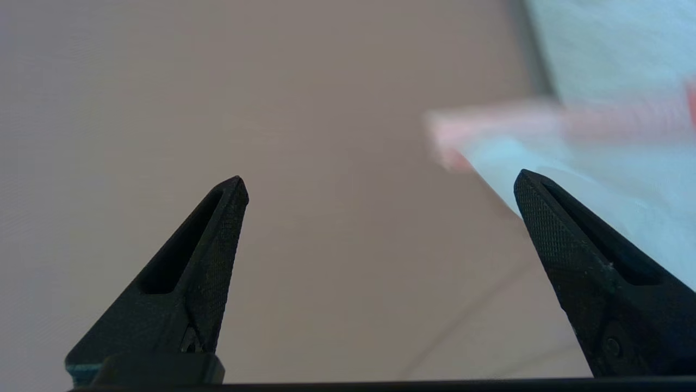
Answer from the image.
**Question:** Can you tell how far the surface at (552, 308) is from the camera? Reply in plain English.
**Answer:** In camera coordinates, the surface at (552, 308) has a depth of 347 millimeters.

